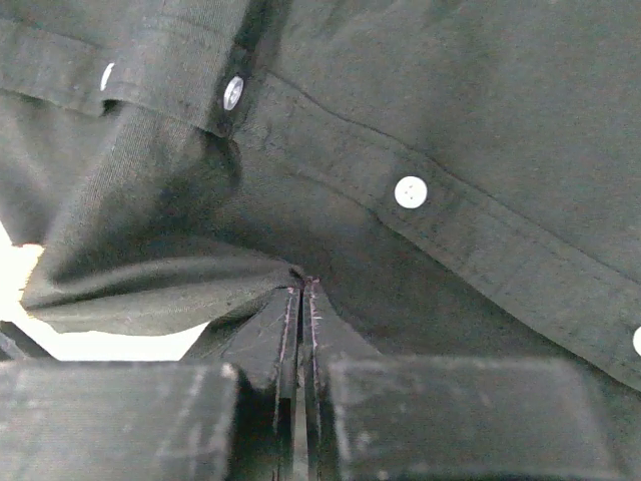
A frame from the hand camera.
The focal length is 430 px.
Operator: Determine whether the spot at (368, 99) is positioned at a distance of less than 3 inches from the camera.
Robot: no
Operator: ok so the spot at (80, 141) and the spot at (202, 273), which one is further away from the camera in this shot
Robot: spot at (80, 141)
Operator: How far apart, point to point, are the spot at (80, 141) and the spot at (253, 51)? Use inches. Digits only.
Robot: 3.8
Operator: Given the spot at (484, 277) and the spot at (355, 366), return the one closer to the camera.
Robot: spot at (355, 366)
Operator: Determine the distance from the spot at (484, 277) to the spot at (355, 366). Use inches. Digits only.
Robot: 4.7
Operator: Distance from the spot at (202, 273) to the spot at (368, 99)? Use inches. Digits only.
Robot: 3.3
